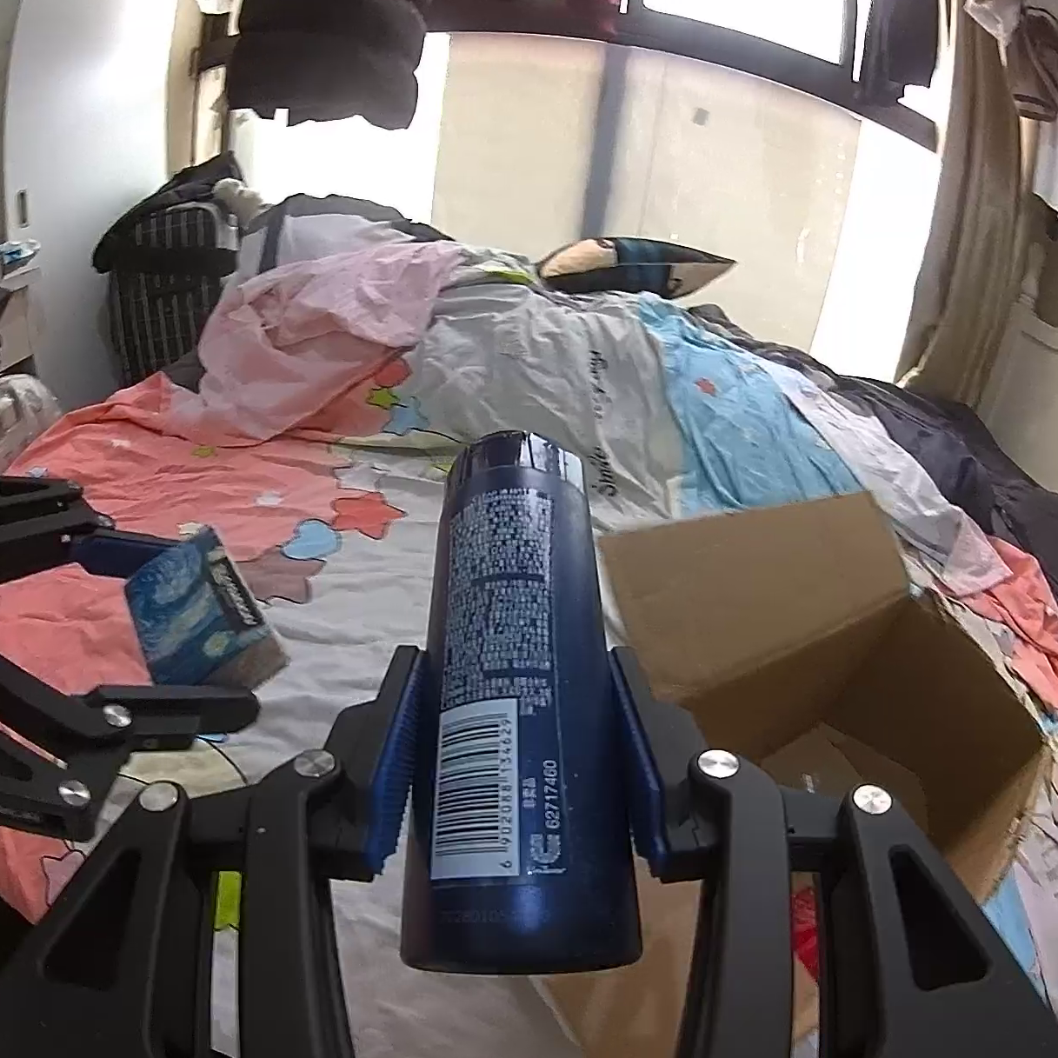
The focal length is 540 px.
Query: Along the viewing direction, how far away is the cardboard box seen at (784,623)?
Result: 24.5 cm
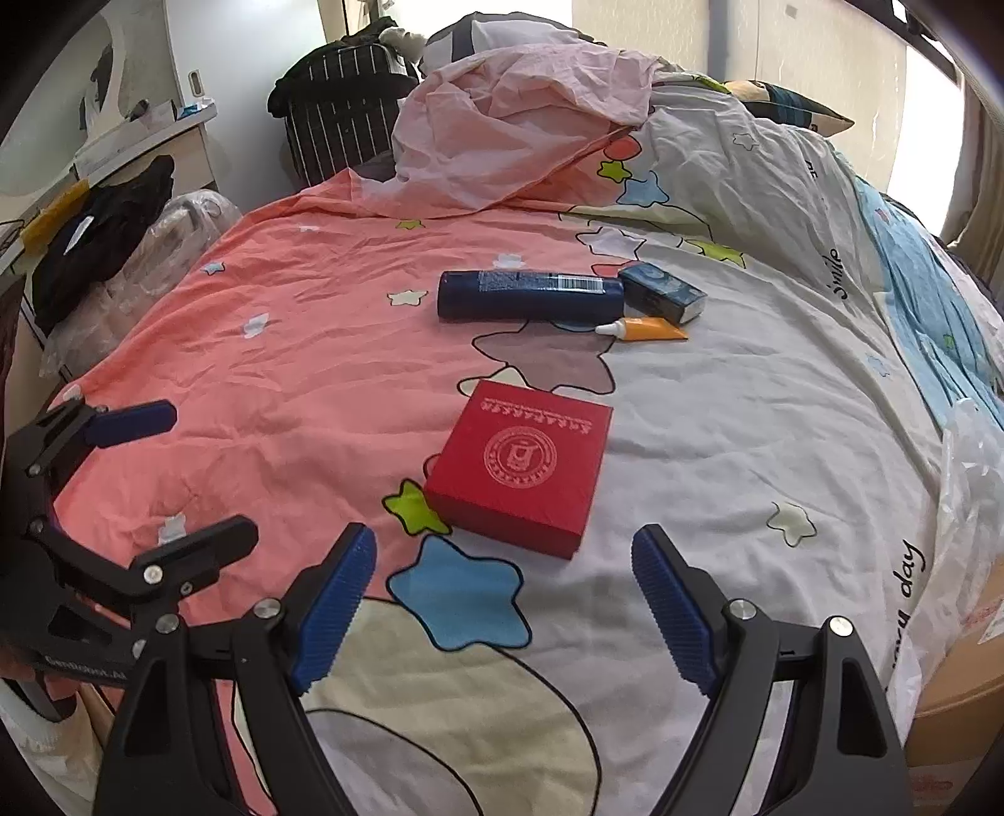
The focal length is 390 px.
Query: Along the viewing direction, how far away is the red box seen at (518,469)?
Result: 16.1 cm
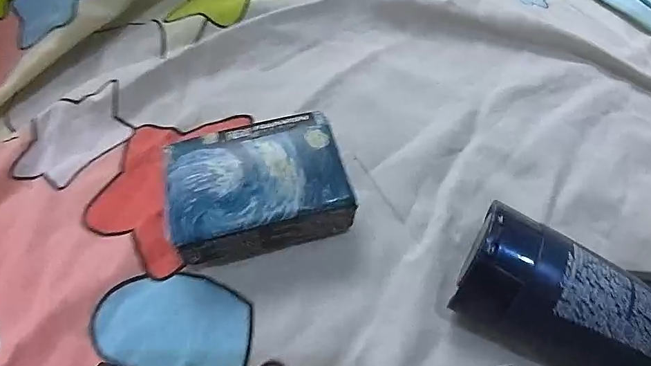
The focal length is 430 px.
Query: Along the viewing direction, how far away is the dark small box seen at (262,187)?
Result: 13.9 cm
